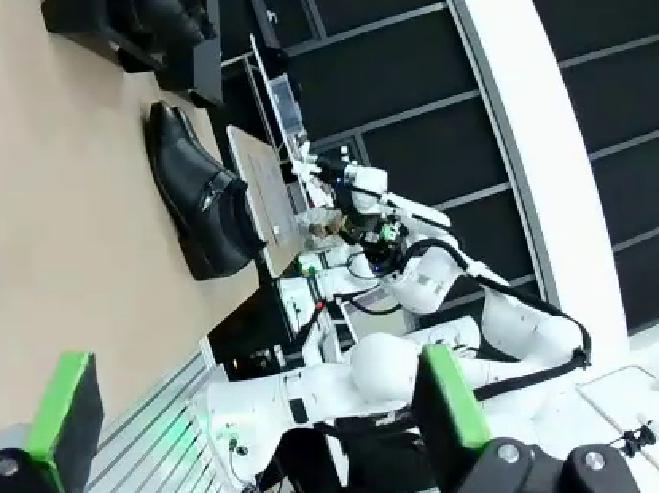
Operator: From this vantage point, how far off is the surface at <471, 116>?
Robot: approx. 463.3 cm
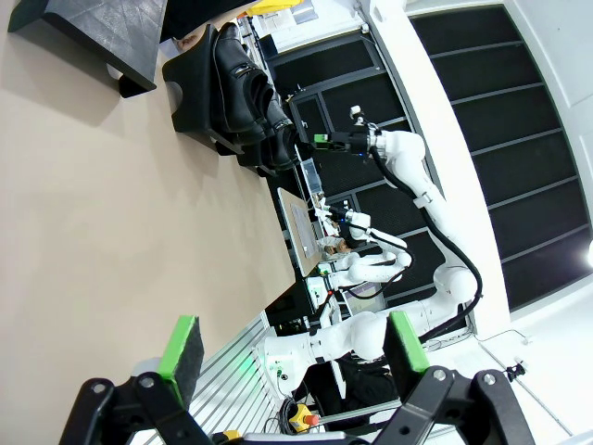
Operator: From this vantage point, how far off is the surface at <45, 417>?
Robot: approx. 17.7 cm
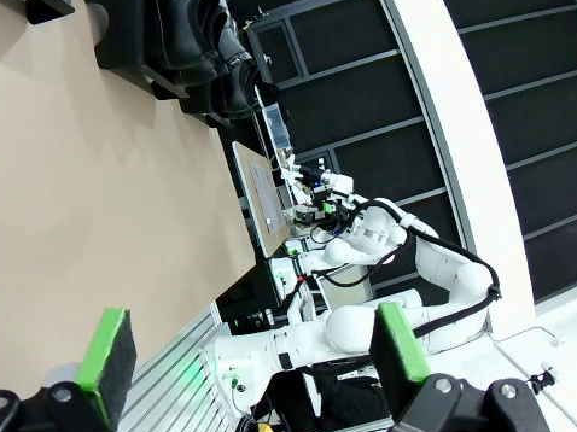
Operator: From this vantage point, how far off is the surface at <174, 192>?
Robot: approx. 74.7 cm
